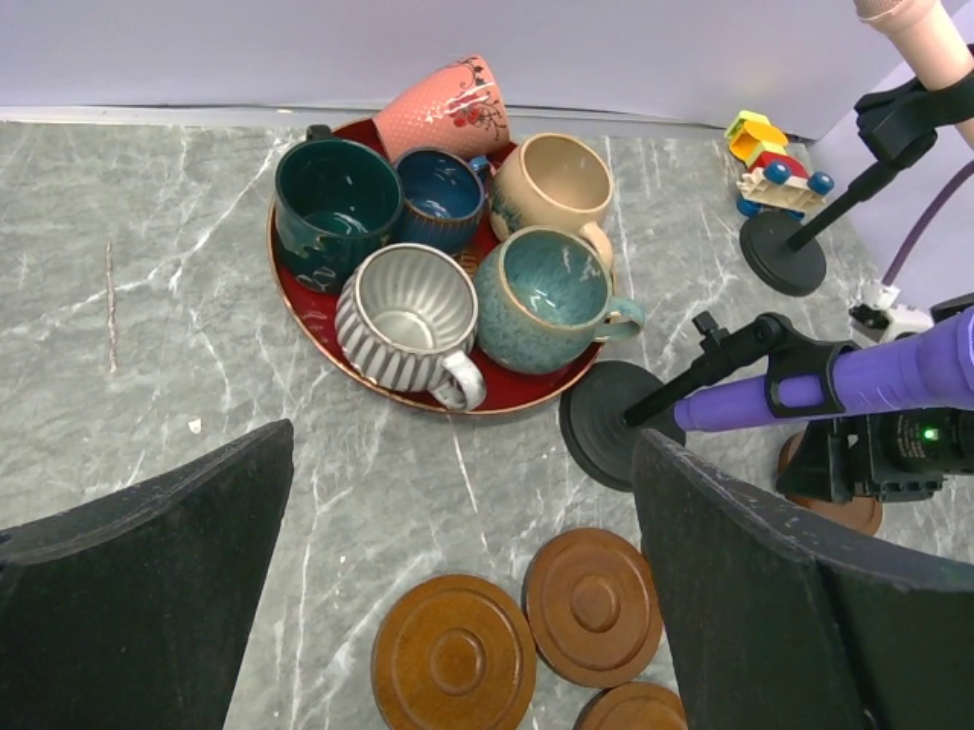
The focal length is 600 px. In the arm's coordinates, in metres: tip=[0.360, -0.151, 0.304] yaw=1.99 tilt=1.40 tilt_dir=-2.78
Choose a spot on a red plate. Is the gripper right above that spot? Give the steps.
Red plate: pixel (512, 391)
Going straight down, the gripper lands at: (335, 597)
Offset right in the picture ≈ 0.118 m
Offset up in the picture ≈ 0.162 m
Picture right, in the arm's axes = (cos(yaw), sin(yaw)) = (cos(1.99), sin(1.99)) = (-0.407, 0.913)
Picture up, in the arm's axes = (-sin(yaw), cos(yaw)) = (-0.913, -0.407)
Move = offset right × picture right + offset up × picture up = 0.118 × (-0.407, 0.913) + 0.162 × (-0.913, -0.407) = (-0.196, 0.042) m
New position = tip + move = (0.360, -0.151) + (-0.196, 0.042) = (0.164, -0.109) m
Distance to move = √((-0.196)² + 0.042²) = 0.200 m
Lined up (within 0.02 m)? 0.200 ≥ 0.02, so no
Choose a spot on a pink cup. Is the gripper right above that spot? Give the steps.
Pink cup: pixel (454, 113)
Going straight down, the gripper lands at: (335, 597)
Offset right in the picture ≈ 0.038 m
Offset up in the picture ≈ 0.365 m
Picture right, in the arm's axes = (cos(yaw), sin(yaw)) = (cos(1.99), sin(1.99)) = (-0.407, 0.913)
Picture up, in the arm's axes = (-sin(yaw), cos(yaw)) = (-0.913, -0.407)
Move = offset right × picture right + offset up × picture up = 0.038 × (-0.407, 0.913) + 0.365 × (-0.913, -0.407) = (-0.349, -0.114) m
New position = tip + move = (0.360, -0.151) + (-0.349, -0.114) = (0.011, -0.265) m
Distance to move = √((-0.349)² + (-0.114)²) = 0.367 m
Lined up (within 0.02 m)? 0.367 ≥ 0.02, so no
